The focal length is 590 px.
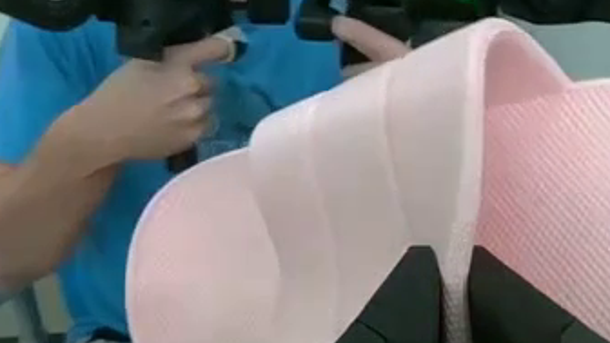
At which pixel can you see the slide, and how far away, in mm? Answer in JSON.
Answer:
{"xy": [454, 271], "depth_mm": 92}

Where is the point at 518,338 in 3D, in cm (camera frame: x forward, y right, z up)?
(6.7, 2.6, -2.0)

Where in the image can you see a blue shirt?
(108, 265)

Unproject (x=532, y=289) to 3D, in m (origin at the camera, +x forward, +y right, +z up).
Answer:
(0.082, 0.033, -0.017)

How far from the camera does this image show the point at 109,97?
45.4cm

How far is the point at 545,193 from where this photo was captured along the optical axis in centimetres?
14.4

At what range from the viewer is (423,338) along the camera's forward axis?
0.07 meters

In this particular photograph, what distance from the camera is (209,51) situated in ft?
1.42

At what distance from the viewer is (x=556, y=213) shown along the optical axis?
143 millimetres

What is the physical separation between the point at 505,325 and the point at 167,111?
0.39 m

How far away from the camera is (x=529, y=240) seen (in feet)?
0.48

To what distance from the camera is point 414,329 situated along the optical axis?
0.234 ft

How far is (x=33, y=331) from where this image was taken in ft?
2.81
